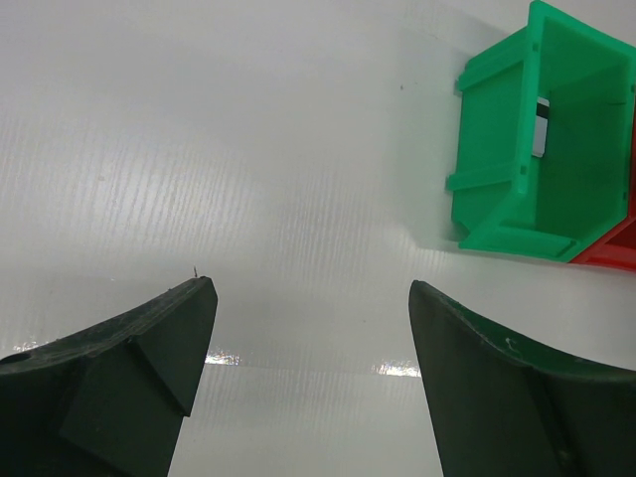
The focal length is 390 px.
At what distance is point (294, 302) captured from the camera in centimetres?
28.8

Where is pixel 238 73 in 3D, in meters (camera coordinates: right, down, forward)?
(-0.059, -0.120, 0.274)

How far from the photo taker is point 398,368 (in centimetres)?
32.1

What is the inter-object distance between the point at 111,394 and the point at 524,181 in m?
0.275

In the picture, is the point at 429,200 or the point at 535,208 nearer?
the point at 429,200

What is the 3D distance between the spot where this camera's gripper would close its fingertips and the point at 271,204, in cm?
14.3

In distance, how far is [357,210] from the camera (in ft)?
1.006

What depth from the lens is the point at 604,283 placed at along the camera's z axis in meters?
0.417

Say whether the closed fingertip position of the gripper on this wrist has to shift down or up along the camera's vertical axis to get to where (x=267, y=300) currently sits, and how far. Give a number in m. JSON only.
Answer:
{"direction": "down", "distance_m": 0.026}

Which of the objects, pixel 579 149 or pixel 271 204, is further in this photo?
pixel 579 149

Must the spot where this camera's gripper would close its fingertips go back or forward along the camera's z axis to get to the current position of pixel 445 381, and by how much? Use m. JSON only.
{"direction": "back", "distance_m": 0.047}

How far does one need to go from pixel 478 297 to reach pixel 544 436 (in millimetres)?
313

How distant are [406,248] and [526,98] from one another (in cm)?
13.9

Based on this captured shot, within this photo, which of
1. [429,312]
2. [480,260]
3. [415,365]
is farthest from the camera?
[480,260]

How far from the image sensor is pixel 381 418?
314 millimetres

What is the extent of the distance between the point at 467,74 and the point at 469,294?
0.630 ft

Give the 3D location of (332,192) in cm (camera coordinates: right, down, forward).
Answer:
(0.8, -3.8, 29.9)

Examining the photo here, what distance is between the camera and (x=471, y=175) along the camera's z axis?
0.314 m

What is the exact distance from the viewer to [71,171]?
0.236 m

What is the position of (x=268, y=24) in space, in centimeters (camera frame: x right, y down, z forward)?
(-3.9, -16.0, 28.3)

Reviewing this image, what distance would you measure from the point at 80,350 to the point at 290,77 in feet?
0.840

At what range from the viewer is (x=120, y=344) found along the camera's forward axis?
8.3cm

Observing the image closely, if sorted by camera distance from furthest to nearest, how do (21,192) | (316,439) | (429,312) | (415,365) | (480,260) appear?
(480,260) → (415,365) → (316,439) → (21,192) → (429,312)

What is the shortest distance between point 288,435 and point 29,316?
0.188m

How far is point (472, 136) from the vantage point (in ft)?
1.067

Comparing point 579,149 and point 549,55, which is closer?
point 549,55

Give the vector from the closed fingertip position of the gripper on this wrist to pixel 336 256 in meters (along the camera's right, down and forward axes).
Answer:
(0.015, -0.005, 0.151)
